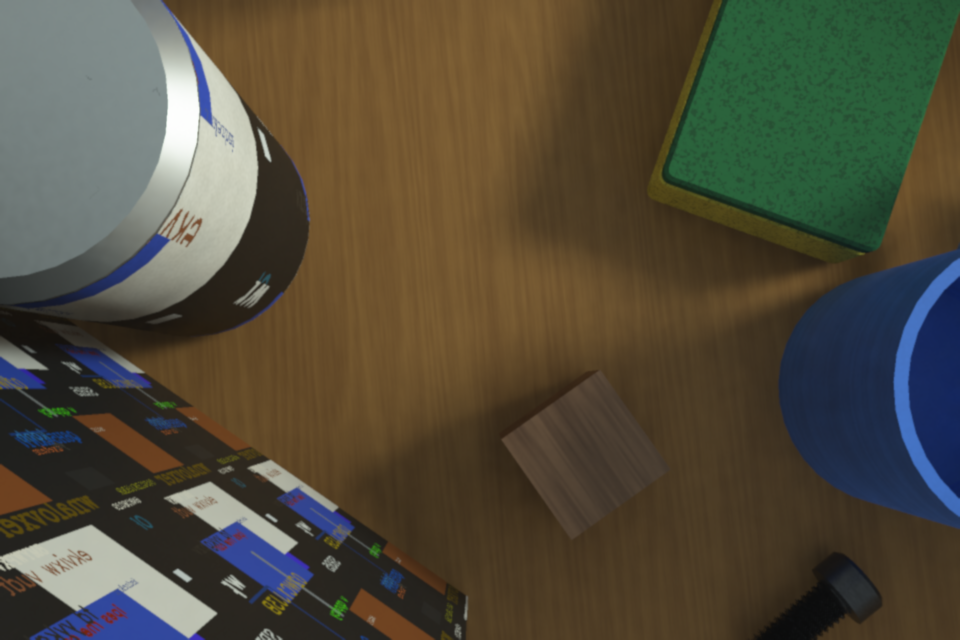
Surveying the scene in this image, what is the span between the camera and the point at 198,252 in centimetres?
19.7

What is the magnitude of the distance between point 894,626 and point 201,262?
0.710ft

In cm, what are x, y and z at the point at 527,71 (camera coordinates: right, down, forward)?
(1.4, -7.3, 29.3)

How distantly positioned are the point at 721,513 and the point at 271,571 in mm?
146

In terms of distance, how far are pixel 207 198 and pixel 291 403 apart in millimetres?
111

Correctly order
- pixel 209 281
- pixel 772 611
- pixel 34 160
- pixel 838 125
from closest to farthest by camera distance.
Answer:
pixel 34 160, pixel 209 281, pixel 838 125, pixel 772 611

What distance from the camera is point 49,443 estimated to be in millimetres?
175

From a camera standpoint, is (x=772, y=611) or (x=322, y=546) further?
(x=772, y=611)

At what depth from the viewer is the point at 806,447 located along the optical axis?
27.6cm

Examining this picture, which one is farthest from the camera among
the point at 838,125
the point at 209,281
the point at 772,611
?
the point at 772,611

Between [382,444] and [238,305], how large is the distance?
6.1 cm

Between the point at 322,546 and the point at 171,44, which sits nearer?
the point at 171,44

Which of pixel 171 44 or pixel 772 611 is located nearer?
pixel 171 44

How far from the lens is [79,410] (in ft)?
0.679

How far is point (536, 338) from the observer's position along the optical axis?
288mm

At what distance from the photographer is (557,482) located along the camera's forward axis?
0.254 meters

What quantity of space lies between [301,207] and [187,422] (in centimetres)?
6.5

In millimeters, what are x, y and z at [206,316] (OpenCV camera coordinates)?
(-68, -1, 246)

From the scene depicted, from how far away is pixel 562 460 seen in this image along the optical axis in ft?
0.835

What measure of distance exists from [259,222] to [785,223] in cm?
13.6

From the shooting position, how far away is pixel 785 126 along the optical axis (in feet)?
0.860

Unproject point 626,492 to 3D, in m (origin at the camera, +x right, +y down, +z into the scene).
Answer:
(0.038, 0.044, 0.254)

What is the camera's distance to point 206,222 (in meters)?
0.191
